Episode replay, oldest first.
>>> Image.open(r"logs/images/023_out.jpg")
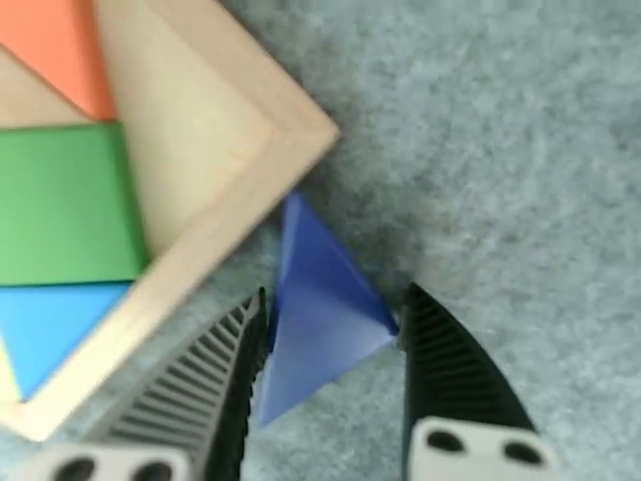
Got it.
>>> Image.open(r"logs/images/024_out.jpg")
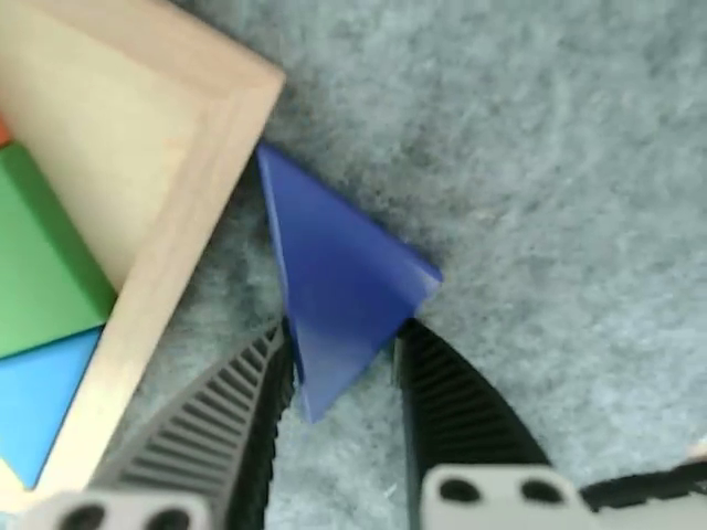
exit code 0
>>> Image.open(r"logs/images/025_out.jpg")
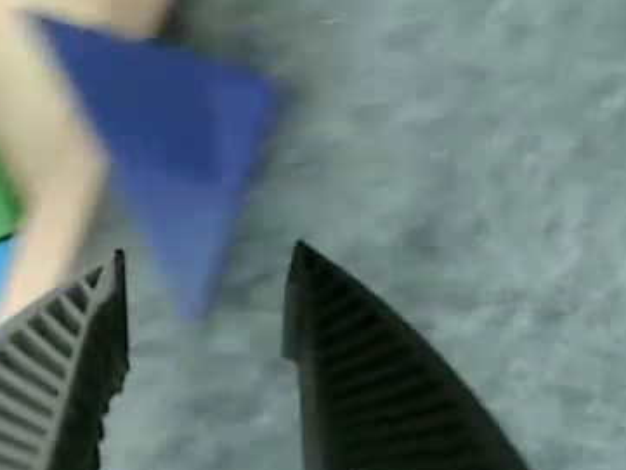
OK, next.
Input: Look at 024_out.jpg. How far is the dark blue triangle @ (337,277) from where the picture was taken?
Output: 115 millimeters.
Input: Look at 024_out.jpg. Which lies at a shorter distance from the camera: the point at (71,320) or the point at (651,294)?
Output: The point at (71,320).
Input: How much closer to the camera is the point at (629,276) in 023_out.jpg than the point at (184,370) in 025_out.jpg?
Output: 56 millimeters.
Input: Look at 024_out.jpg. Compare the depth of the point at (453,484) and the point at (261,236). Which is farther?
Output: The point at (261,236).
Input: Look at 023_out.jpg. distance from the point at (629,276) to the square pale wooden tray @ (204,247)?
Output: 105 millimeters.
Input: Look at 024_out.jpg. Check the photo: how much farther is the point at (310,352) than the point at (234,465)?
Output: 38 millimeters.
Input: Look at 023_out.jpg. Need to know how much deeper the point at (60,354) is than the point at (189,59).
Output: 25 millimeters.
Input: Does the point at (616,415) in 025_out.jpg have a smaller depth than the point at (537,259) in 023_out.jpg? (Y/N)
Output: N.
